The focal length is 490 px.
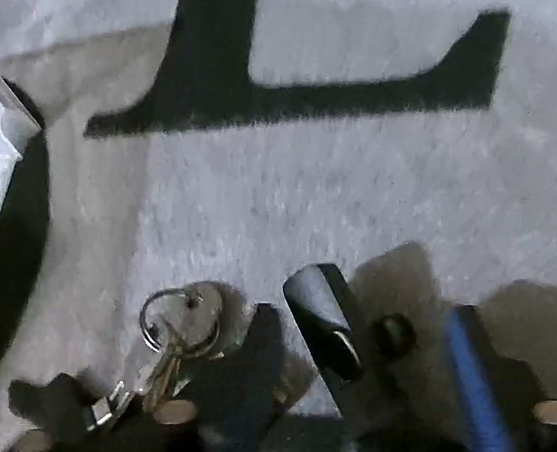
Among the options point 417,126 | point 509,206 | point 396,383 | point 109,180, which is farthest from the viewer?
point 109,180

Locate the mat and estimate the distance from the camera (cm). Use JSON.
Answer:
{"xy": [375, 168], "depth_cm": 15.6}

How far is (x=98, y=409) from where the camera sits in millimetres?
136

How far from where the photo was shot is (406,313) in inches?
5.24

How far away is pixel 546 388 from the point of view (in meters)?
0.112

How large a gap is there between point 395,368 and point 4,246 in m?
0.159

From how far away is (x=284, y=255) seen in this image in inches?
5.93

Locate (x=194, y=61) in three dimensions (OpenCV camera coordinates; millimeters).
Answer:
(-37, -69, 198)

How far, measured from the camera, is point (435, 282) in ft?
0.441

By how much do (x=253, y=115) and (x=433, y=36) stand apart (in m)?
0.077

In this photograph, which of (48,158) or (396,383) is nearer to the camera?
(396,383)

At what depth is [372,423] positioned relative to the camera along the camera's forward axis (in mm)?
107

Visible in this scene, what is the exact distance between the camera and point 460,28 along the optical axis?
0.570 ft

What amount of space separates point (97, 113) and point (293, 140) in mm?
92

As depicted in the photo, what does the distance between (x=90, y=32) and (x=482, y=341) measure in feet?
0.752

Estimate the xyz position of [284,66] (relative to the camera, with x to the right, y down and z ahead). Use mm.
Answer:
(1, -62, 185)

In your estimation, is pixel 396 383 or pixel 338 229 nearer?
pixel 396 383

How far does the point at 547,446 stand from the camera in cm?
6.5
